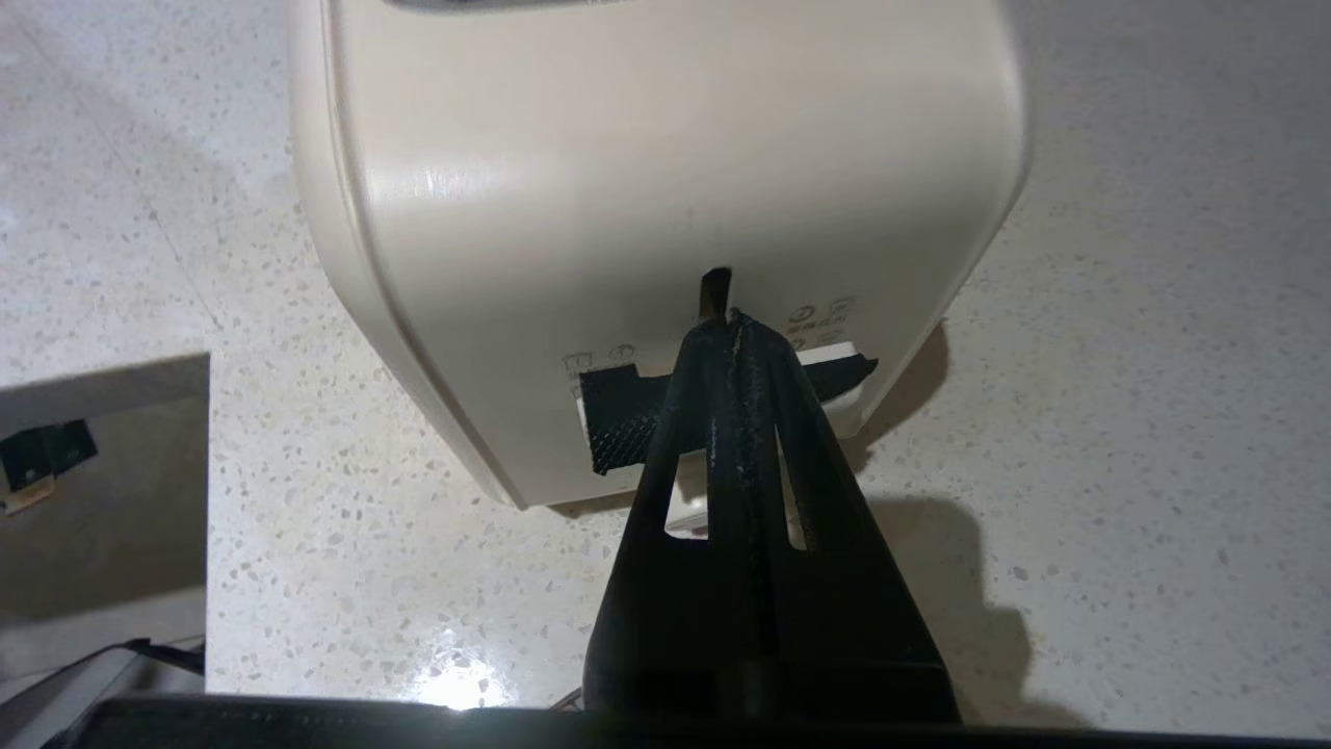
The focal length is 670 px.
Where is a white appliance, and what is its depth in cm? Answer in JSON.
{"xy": [570, 152], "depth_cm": 9.9}
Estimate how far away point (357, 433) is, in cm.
25.1
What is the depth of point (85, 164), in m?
0.291
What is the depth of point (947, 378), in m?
0.271
